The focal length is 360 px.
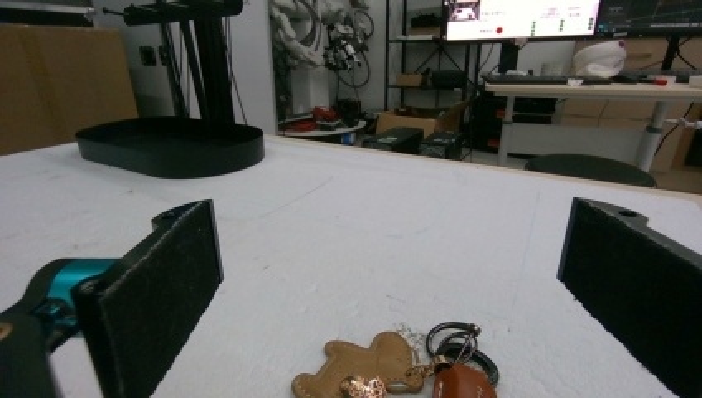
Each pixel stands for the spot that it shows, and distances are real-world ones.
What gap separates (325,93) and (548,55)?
1.783 m

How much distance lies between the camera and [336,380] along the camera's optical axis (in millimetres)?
154

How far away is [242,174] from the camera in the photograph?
0.414 metres

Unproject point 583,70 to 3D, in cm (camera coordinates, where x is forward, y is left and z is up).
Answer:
(145.1, -94.5, 51.9)

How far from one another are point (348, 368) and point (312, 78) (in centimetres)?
311.8

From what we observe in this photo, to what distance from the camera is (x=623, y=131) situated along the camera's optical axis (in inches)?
61.94

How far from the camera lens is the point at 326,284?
0.221 metres

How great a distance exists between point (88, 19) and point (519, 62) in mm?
2720

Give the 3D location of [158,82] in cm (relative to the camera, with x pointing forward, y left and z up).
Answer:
(211.9, 114.2, 68.8)

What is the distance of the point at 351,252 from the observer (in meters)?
0.254

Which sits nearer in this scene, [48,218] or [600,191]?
[48,218]

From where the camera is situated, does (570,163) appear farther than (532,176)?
Yes

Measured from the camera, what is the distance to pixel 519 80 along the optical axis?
135.1 cm

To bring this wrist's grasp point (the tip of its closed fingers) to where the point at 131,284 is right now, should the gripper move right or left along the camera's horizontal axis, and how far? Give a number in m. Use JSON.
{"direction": "left", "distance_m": 0.045}

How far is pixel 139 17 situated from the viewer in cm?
50.5

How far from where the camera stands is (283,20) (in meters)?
2.681

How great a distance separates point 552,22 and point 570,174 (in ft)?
2.742

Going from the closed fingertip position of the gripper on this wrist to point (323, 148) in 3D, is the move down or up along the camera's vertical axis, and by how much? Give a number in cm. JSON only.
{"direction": "up", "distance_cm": 7.8}

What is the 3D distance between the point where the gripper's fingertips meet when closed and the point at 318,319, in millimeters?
103

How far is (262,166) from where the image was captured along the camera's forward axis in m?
0.444

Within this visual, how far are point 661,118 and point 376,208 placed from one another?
1.723 meters

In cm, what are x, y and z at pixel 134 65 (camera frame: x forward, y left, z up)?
(215.1, 130.0, 79.9)

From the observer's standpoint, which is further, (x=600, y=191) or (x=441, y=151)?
(x=441, y=151)

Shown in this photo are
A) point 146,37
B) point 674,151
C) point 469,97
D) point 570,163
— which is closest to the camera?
point 570,163

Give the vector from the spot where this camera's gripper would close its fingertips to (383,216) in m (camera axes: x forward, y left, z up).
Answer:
(0.195, -0.019, -0.009)

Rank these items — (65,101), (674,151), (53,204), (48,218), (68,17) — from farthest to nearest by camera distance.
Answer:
1. (674,151)
2. (68,17)
3. (65,101)
4. (53,204)
5. (48,218)

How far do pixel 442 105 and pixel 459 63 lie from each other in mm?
366
